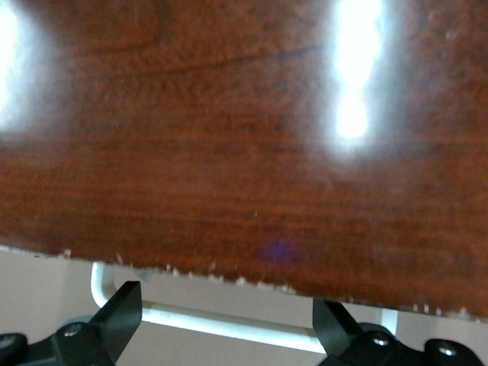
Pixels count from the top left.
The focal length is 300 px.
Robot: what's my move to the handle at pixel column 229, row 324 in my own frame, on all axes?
0.001 meters right; 0.009 meters down; 0.011 meters back.
